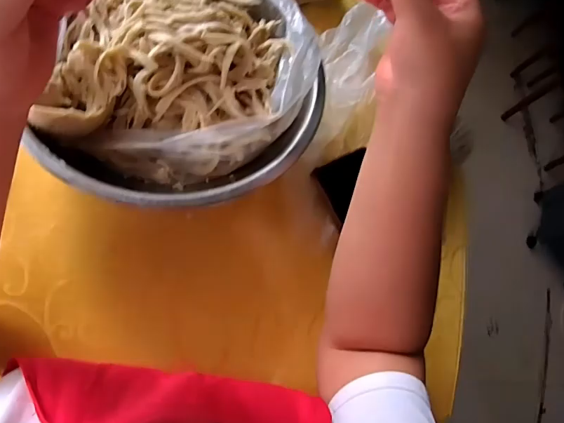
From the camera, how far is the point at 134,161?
0.337 metres

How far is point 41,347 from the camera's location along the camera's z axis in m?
0.313

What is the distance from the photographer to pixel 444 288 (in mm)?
471

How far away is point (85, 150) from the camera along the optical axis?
1.111ft

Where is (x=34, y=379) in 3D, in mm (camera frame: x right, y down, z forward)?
(-153, 107, 225)

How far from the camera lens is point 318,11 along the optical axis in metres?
0.525

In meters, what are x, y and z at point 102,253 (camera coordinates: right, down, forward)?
(-0.157, 0.036, 0.352)

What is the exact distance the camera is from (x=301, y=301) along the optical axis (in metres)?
0.404

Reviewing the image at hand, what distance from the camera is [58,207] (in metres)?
0.349

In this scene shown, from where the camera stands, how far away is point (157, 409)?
0.228 meters

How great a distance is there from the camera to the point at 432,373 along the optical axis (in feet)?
1.446
